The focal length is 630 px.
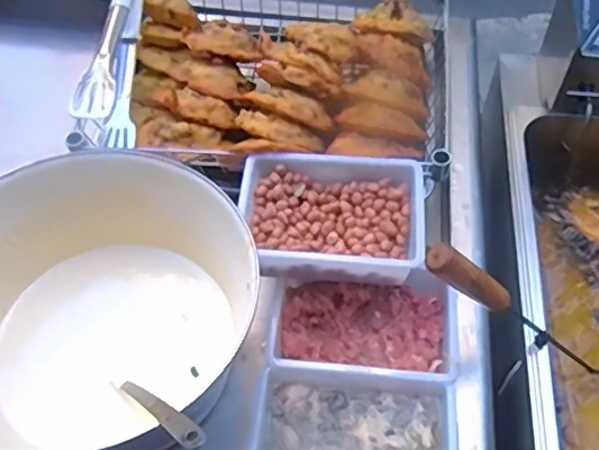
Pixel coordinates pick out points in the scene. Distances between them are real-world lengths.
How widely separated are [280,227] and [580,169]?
1.452 feet

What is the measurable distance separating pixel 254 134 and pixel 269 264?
155 millimetres

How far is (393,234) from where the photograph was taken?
611 mm

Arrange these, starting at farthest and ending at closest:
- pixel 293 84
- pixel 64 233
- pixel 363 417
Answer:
pixel 293 84 > pixel 64 233 > pixel 363 417

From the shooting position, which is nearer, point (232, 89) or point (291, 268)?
point (291, 268)

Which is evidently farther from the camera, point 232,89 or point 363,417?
point 232,89

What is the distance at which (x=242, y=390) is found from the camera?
600 mm

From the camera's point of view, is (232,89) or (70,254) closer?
(70,254)

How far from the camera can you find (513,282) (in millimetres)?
629

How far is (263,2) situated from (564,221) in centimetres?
47.8

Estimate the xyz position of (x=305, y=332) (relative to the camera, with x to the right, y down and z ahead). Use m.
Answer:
(0.006, 0.104, 0.604)

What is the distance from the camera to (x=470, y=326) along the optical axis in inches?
23.29

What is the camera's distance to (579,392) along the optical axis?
63.9 centimetres

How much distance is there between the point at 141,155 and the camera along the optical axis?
1.999 ft

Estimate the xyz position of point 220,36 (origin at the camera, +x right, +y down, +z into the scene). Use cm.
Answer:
(-9.0, -21.8, 74.9)

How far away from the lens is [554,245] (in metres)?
0.74

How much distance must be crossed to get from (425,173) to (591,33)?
0.896 ft

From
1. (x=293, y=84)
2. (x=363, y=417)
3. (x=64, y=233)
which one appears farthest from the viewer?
(x=293, y=84)

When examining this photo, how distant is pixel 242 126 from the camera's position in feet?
2.19

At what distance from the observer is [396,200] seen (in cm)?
62.8

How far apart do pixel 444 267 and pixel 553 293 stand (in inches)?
12.36

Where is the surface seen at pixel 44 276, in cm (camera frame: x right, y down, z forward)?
(-24.4, 5.0, 62.1)

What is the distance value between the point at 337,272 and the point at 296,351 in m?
0.08
